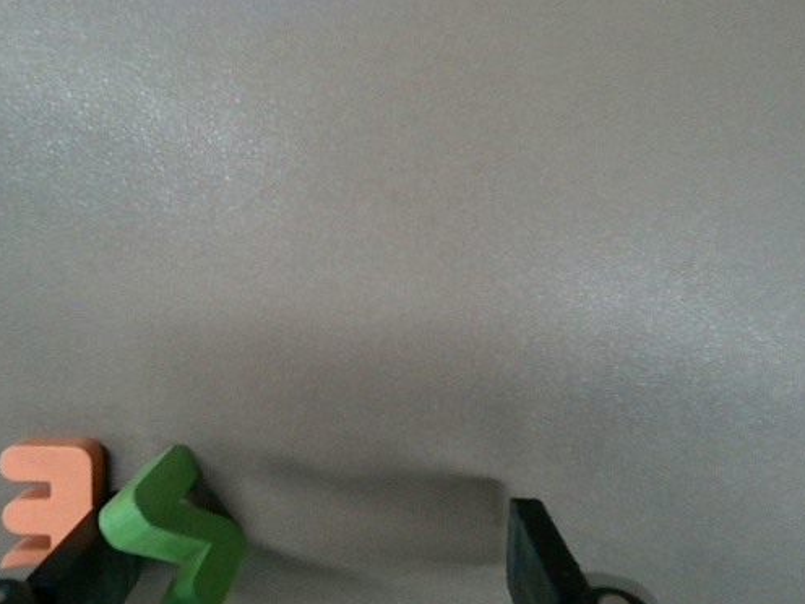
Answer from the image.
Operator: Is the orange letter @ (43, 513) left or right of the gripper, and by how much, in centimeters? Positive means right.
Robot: -6.3
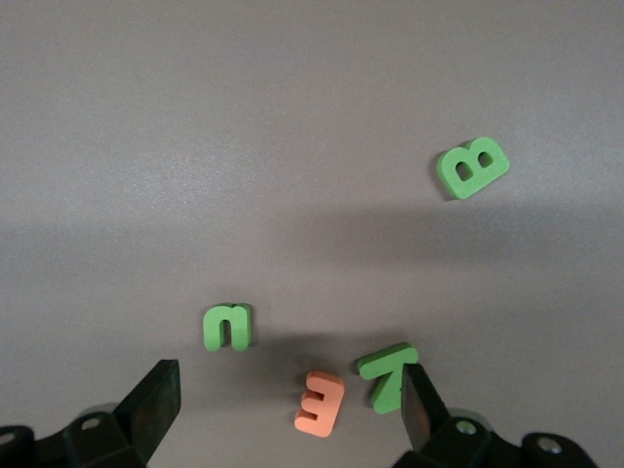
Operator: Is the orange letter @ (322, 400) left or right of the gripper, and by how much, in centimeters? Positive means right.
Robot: +1.4
